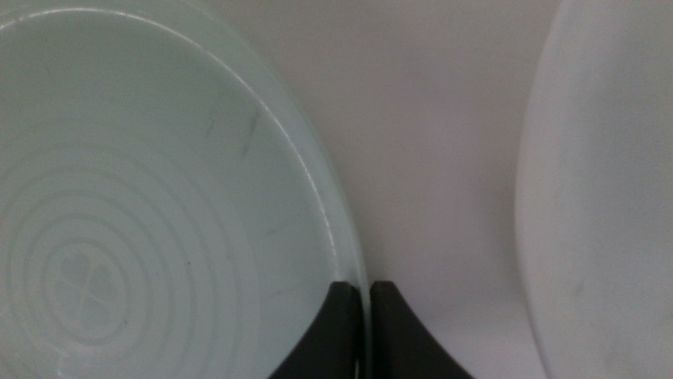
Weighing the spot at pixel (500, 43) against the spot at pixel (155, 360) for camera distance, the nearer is the spot at pixel (500, 43).
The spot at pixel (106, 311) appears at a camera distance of 14.6 cm.
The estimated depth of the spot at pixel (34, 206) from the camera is 14.6 cm.
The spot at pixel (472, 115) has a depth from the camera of 12.2 cm.
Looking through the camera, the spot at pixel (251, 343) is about 13.8 cm away.
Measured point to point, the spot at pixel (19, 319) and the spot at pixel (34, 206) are 3.7 cm apart.
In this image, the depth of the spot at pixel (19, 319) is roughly 15.0 cm.
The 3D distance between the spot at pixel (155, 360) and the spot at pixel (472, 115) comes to 11.6 cm.
